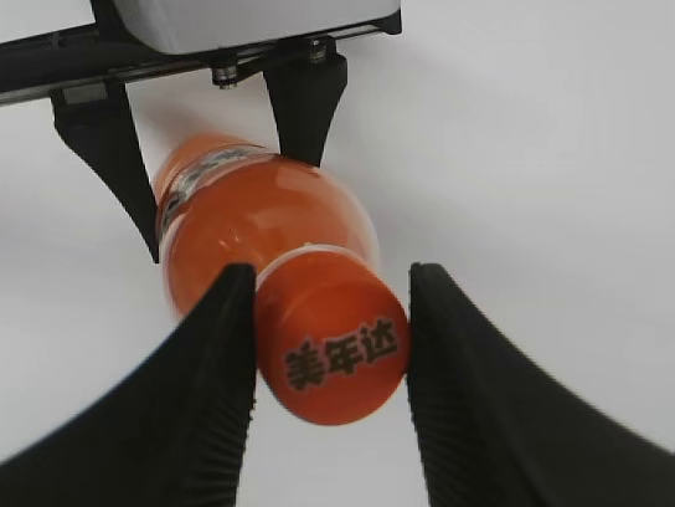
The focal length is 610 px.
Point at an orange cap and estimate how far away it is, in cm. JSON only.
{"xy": [333, 327], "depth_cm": 11.1}
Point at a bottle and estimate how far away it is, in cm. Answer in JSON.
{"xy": [236, 203], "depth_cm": 15.5}
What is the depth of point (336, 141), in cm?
36.8
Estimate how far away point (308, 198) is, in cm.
15.9
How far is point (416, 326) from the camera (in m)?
0.106
